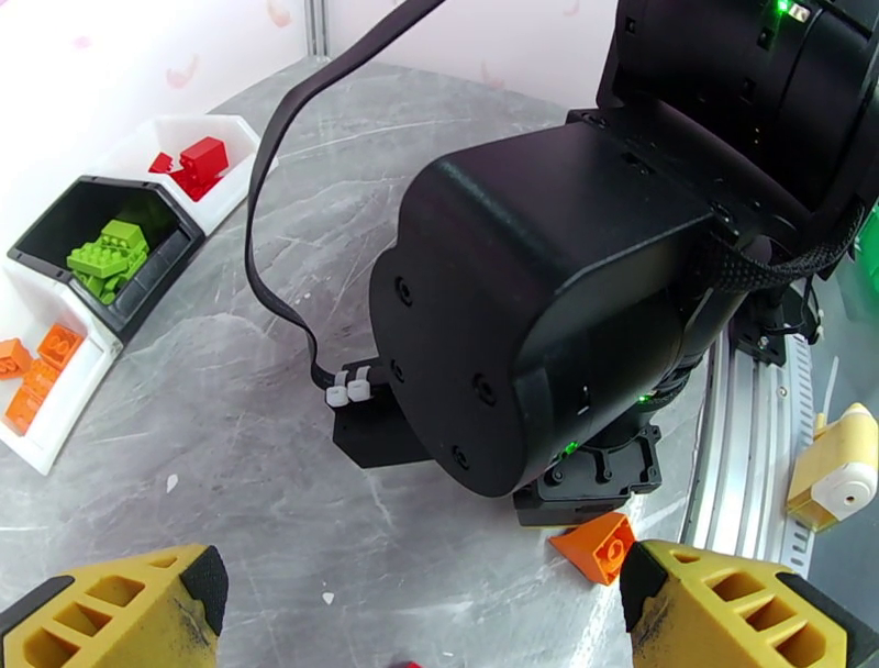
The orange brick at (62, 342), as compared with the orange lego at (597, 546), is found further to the left in the image.
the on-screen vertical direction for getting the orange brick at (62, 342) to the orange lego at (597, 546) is down
